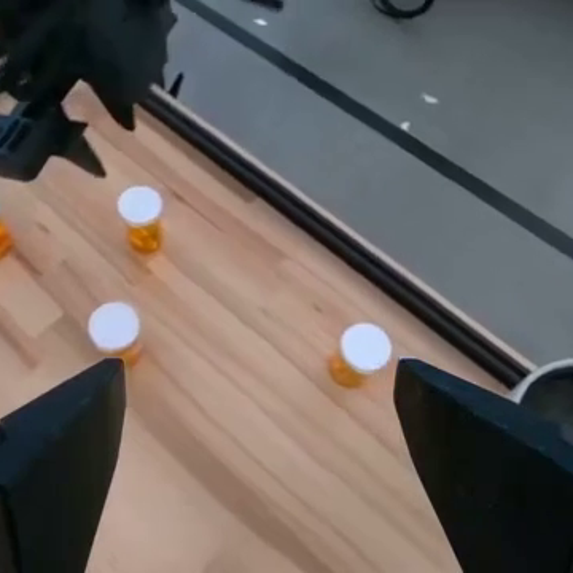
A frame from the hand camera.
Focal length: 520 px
From where the picture was taken, the round white cap near (x=142, y=206) is about 0.521 m away.
In the left-right direction, the white plant pot near (x=562, y=365) is displaced from the claw by 0.243 m right.
The arm's lateral step to align the jaws with the round white cap near (x=142, y=206) is 0.088 m left.
Along the gripper's pointing direction, the white plant pot near (x=562, y=365) lies ahead of the fingertips by 0.239 m.
